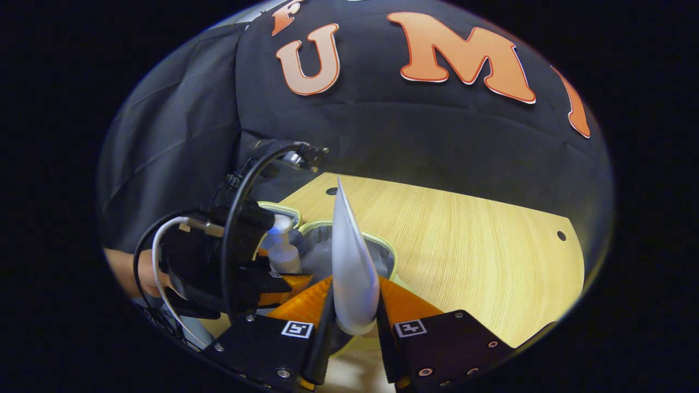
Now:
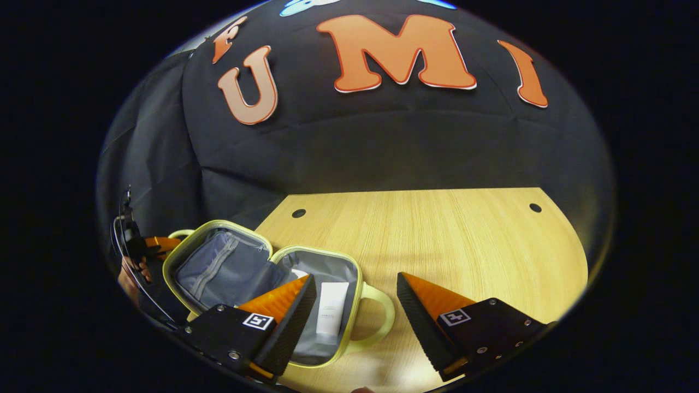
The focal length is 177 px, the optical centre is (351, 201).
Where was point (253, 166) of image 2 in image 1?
[296, 137]
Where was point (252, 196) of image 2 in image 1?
[287, 166]
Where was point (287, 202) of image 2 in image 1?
[322, 179]
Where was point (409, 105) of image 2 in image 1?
[471, 106]
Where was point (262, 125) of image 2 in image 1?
[316, 98]
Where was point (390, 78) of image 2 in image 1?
[456, 76]
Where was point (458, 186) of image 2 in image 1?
[498, 198]
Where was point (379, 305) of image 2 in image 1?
hidden
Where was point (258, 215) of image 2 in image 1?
[290, 185]
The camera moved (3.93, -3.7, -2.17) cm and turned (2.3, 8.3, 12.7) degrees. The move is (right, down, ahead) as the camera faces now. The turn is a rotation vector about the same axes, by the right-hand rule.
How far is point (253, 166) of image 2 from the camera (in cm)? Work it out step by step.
Match in image 1: (296, 137)
Lens distortion: too large to triangulate
Depth by eye: about 63.5 cm
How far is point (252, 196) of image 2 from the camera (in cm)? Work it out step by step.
Match in image 1: (287, 166)
Lens distortion: too large to triangulate
Depth by eye: about 73.0 cm
